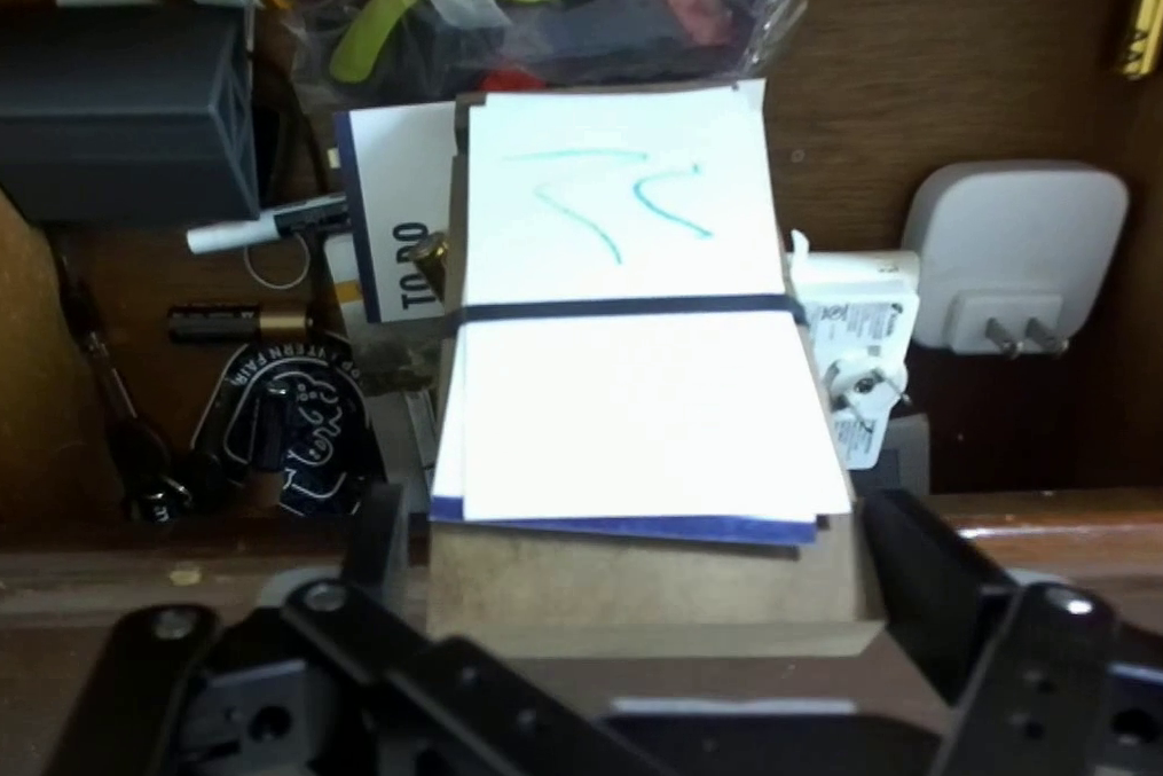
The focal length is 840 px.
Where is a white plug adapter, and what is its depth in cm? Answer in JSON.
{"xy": [1015, 221], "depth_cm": 25.5}
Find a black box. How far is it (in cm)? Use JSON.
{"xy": [99, 107], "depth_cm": 23.0}
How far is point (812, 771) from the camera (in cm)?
8.7
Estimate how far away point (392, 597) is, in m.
0.134
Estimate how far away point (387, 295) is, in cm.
28.2
